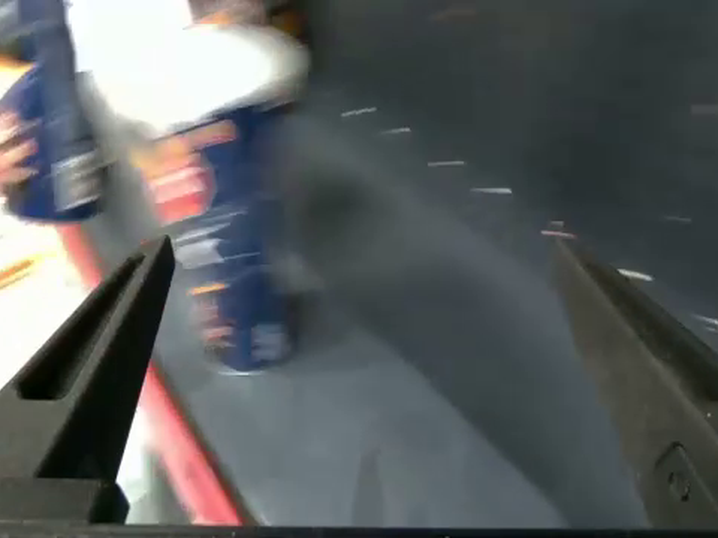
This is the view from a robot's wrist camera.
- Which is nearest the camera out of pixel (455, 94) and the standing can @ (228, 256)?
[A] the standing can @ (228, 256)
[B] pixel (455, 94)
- A
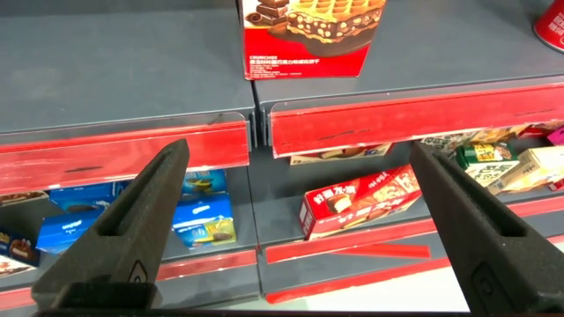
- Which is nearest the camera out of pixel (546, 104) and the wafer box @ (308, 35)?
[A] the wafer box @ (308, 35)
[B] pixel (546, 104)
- A
